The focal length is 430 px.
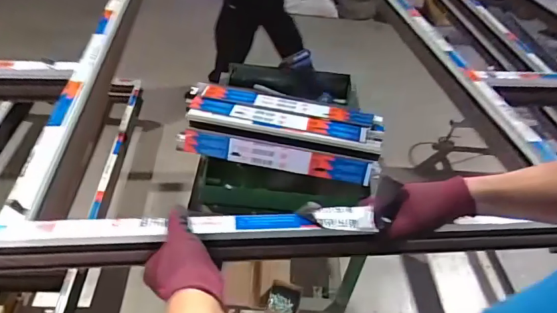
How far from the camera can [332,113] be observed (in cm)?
128.2

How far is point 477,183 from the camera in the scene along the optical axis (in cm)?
56.3

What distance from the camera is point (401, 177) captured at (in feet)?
7.896

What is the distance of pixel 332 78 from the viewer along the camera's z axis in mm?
1628

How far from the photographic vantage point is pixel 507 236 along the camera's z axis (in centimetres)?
66.3

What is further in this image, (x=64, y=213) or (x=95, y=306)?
(x=64, y=213)

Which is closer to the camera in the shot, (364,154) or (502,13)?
(364,154)

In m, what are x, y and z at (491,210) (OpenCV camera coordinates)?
(0.282, 0.072, 0.564)

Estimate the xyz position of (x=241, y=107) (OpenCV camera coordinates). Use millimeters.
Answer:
(-109, -142, 1250)

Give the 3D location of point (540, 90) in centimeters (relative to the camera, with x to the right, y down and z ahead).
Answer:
(65.9, -16.6, 107.4)

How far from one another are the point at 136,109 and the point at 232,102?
1.195 meters

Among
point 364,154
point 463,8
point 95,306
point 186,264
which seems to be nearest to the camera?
point 186,264

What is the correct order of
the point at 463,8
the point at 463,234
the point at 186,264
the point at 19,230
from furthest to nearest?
the point at 463,8
the point at 463,234
the point at 19,230
the point at 186,264

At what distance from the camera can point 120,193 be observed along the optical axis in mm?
2070

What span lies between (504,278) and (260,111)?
4.128 feet

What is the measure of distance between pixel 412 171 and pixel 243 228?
2029 millimetres

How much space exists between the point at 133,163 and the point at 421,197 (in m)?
1.840

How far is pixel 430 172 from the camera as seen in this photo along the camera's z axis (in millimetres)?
2471

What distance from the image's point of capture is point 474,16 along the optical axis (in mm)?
2204

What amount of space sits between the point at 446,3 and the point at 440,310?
1527mm

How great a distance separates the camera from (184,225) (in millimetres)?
529

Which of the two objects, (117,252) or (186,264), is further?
(117,252)

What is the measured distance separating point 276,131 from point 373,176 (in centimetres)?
29.9
